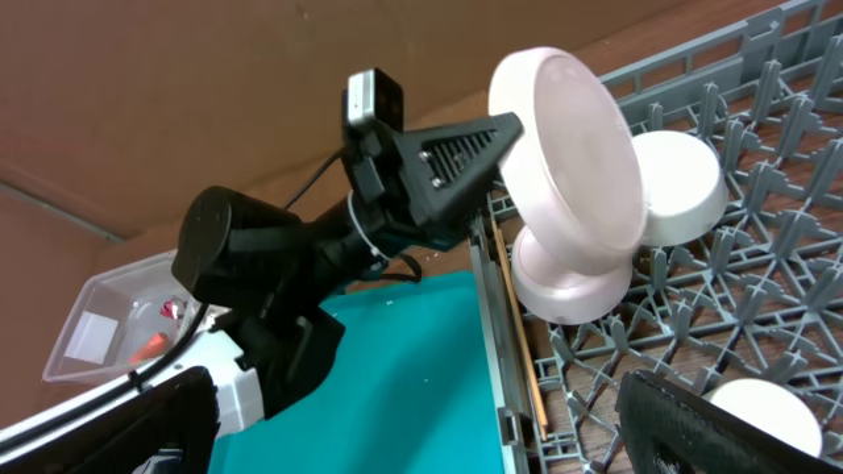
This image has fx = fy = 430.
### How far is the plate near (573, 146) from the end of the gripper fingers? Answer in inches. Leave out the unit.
9.6

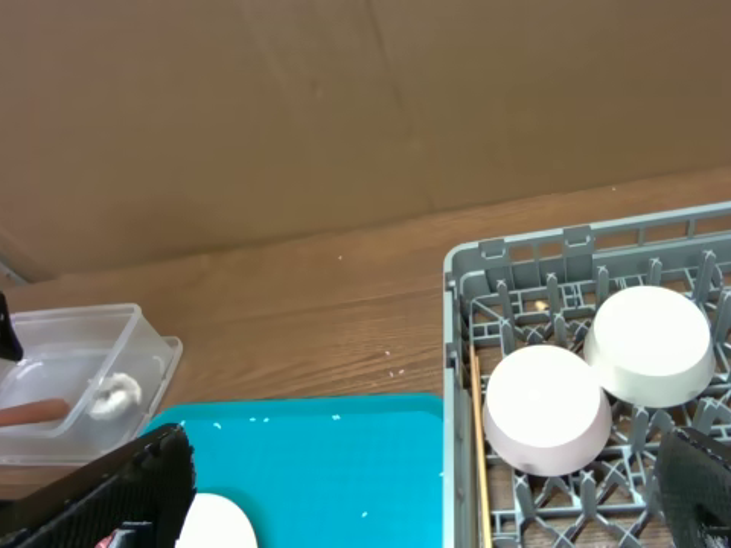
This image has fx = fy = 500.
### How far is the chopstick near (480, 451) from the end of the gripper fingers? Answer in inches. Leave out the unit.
16.2

